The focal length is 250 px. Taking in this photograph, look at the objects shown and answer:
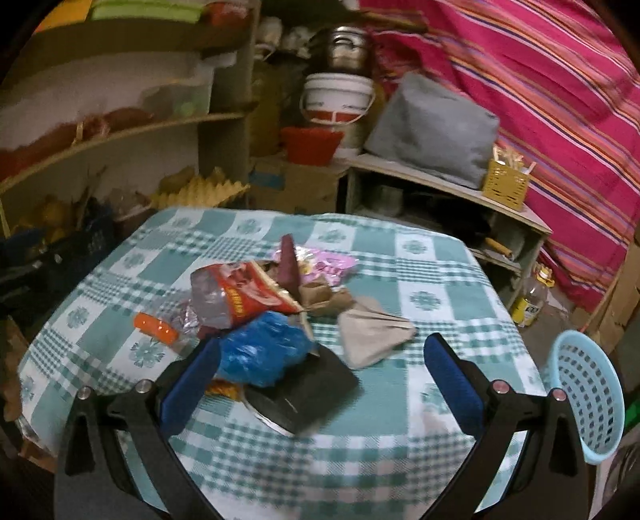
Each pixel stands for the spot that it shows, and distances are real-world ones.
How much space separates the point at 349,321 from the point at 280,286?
0.08 metres

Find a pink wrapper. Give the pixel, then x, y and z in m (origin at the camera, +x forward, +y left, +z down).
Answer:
(324,265), at (0.358, -0.005, 0.004)

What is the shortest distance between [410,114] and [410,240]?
551 millimetres

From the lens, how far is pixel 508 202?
617 millimetres

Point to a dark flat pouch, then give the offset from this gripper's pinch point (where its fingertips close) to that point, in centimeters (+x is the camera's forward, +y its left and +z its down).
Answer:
[316, 390], offset (3.7, 0.5, 5.9)

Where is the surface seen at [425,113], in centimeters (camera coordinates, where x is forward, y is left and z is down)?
(67.2, -35.7, -50.6)

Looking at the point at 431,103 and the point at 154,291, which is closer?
the point at 154,291

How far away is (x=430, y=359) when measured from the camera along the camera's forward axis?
0.318ft

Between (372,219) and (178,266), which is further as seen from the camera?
(372,219)

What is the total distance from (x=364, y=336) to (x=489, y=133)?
2.641 feet

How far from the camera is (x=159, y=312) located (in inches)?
10.30

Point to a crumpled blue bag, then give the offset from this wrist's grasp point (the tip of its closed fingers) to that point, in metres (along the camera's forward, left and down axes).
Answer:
[263, 352], offset (0.005, 0.034, 0.016)

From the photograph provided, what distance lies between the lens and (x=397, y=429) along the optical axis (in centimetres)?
17.4

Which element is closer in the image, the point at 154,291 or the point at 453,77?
the point at 154,291

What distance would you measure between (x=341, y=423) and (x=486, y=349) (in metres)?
0.21

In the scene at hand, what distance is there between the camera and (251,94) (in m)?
0.66

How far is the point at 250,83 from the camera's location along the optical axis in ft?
2.08

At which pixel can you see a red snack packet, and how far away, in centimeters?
(247, 296), 18.6 centimeters

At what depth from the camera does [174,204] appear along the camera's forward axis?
2.138 feet

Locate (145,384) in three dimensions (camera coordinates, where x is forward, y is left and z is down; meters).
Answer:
(0.061, 0.060, 0.042)

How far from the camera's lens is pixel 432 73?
29.01 inches
